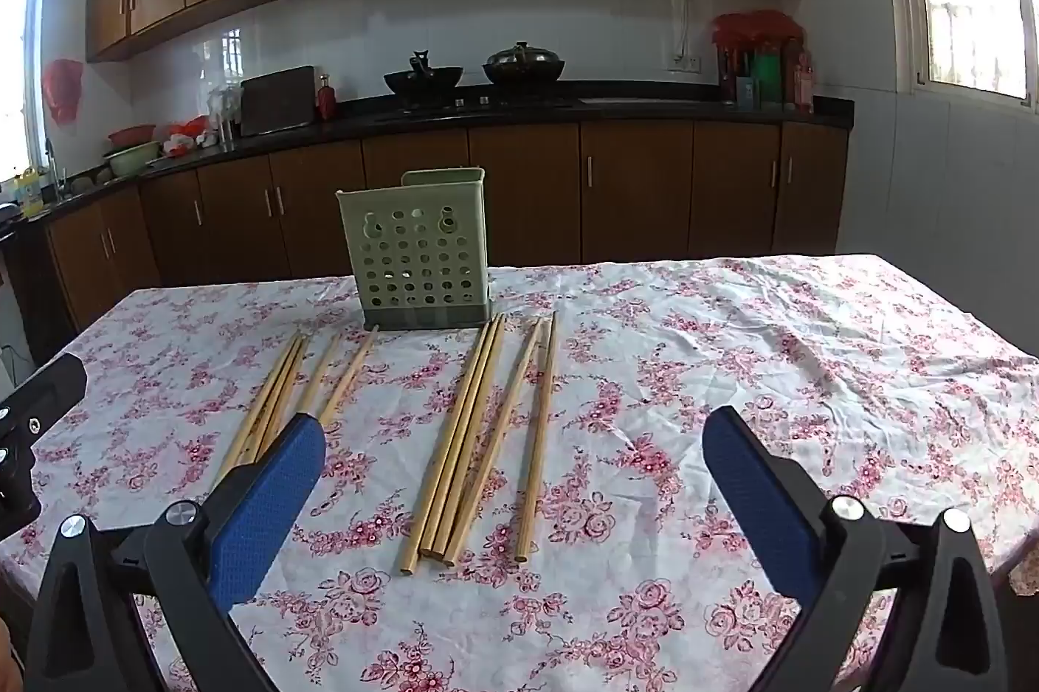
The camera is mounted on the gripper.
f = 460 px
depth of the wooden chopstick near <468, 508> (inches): 9.3
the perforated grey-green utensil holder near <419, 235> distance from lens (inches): 15.4
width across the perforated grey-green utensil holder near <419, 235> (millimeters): 127
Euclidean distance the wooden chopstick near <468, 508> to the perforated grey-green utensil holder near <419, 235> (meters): 0.237
